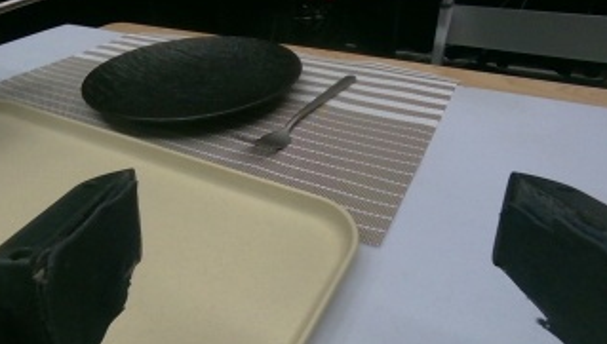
viewer distance to point x=585, y=73: 189.0 centimeters
depth of point x=518, y=147: 31.9 centimeters
point x=58, y=263 camera depth: 6.0 centimeters
farther of point x=381, y=291 and point x=52, y=284: point x=381, y=291
distant one of point x=191, y=318, point x=438, y=238: point x=438, y=238
point-to-point distance point x=58, y=263–point x=52, y=284: 0.3 centimeters
